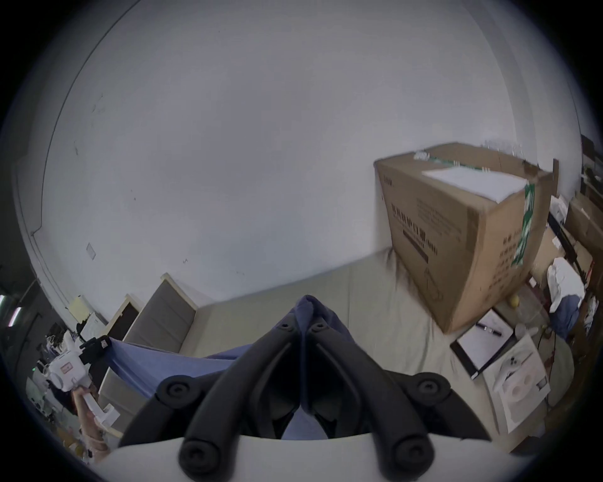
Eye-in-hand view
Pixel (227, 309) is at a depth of 108 centimeters.
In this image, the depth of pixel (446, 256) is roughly 41 centimeters.
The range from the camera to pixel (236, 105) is 61 centimeters.
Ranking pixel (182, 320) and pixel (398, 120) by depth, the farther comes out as pixel (182, 320).
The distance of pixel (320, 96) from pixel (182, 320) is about 158 centimeters.
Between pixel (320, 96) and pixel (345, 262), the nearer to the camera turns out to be pixel (320, 96).
